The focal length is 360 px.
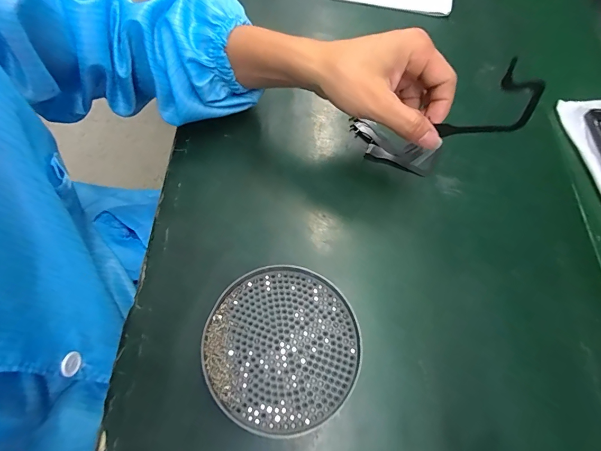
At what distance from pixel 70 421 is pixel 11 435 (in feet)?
0.213

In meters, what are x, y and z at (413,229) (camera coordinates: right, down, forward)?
(0.100, 0.002, 0.321)

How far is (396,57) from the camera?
24.5cm

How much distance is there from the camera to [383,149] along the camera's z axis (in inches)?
13.79

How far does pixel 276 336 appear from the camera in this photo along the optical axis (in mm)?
274

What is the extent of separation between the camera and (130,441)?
0.829 feet

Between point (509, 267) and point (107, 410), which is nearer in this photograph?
point (107, 410)

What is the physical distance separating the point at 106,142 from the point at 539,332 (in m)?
1.363

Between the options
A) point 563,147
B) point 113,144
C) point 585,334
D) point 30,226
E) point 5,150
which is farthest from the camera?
point 113,144

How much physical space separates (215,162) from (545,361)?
0.320 metres

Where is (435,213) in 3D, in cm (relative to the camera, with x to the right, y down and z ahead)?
(12.2, -1.2, 32.8)

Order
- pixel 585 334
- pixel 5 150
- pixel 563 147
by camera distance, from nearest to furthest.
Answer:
pixel 5 150 < pixel 585 334 < pixel 563 147

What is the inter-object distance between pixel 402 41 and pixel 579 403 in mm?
285

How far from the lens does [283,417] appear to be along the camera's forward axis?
0.254m

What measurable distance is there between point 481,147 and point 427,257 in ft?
0.468

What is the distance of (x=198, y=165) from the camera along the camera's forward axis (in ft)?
1.129

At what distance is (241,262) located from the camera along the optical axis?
0.991 feet

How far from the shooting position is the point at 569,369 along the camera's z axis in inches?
10.95

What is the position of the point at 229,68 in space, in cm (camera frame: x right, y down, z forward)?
(-5.9, -13.2, 28.8)

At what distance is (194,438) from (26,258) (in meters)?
0.176

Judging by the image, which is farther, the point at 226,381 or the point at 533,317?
the point at 533,317

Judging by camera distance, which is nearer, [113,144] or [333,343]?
[333,343]

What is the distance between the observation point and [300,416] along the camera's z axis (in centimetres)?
25.5
